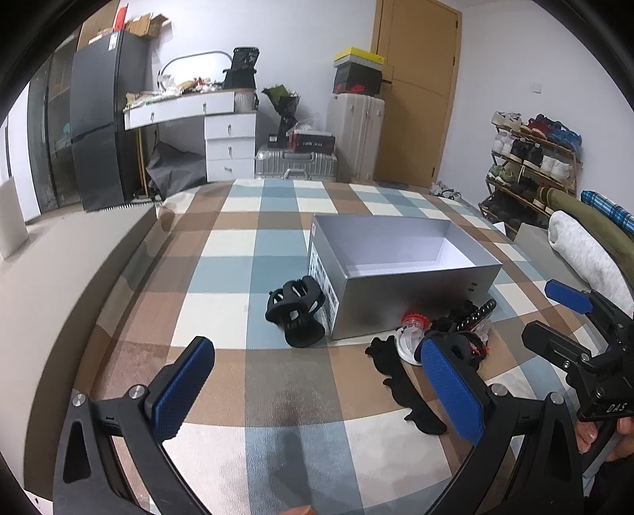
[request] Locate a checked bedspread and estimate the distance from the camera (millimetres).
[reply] (x=246, y=245), 288 mm
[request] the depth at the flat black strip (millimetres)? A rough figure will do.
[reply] 151
